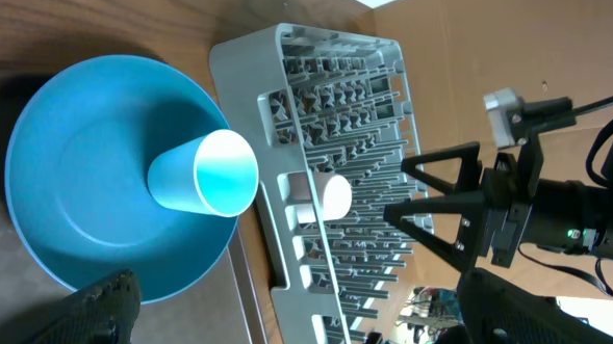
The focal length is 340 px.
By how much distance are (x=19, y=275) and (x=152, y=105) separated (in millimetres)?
173

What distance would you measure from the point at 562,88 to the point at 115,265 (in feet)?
2.990

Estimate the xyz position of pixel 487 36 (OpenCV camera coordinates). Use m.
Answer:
(0.432, -0.323, 0.803)

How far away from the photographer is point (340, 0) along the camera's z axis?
0.757m

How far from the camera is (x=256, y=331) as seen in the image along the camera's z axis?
421 millimetres

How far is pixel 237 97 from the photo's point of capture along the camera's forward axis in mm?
399

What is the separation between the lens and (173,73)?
30.3 cm

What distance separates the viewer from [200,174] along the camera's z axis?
34.0 centimetres

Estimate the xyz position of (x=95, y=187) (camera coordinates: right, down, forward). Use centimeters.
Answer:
(-17.9, 1.3, 28.2)

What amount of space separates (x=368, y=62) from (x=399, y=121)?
0.151 metres

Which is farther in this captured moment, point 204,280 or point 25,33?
point 204,280

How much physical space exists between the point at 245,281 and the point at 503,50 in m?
0.782

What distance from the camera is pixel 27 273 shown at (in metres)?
0.238

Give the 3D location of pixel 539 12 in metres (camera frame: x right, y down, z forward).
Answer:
(0.517, -0.354, 0.745)

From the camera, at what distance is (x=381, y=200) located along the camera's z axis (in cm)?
70.1

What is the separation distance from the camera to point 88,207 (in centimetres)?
27.6

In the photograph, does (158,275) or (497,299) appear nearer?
(497,299)

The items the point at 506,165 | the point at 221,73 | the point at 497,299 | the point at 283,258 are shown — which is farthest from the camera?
the point at 283,258

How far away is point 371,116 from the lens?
30.60 inches

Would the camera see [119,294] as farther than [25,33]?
No

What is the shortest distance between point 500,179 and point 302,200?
0.684 feet

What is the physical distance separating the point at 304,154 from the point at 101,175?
0.199 m

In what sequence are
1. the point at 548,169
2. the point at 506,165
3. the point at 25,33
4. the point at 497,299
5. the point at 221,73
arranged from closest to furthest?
1. the point at 497,299
2. the point at 25,33
3. the point at 506,165
4. the point at 221,73
5. the point at 548,169
